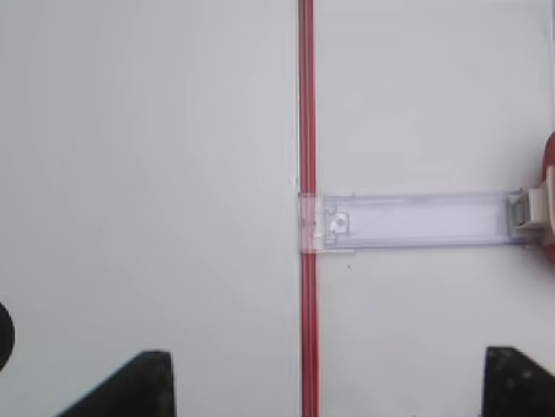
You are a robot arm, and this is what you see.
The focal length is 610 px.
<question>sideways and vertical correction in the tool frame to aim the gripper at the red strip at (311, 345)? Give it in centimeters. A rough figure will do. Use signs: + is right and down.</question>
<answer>-1, 13</answer>
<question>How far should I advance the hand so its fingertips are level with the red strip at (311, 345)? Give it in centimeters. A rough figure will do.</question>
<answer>24</answer>
